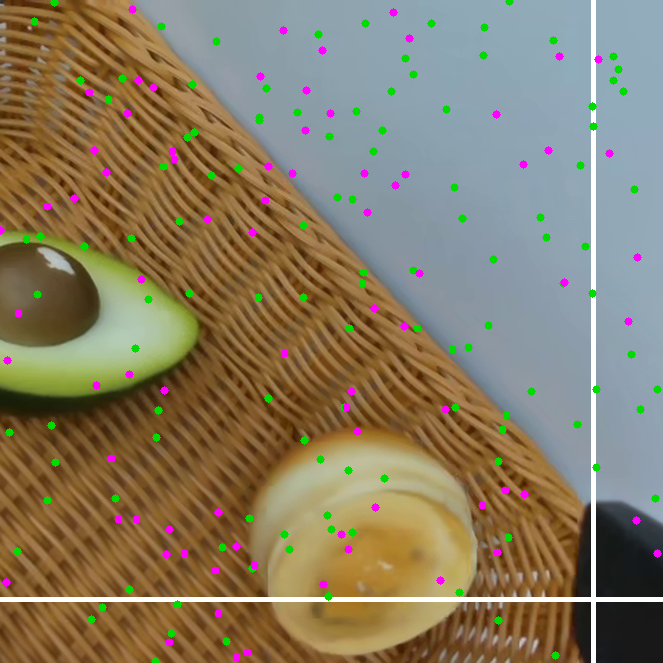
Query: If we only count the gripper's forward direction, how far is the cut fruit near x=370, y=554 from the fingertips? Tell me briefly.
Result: Approx. 9.3 cm.
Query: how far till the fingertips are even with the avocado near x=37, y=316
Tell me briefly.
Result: That'd be 11.8 cm.
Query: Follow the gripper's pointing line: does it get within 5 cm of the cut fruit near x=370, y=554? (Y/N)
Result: N.
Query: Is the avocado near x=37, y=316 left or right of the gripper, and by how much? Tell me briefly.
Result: Best guess: 5.6 cm left.
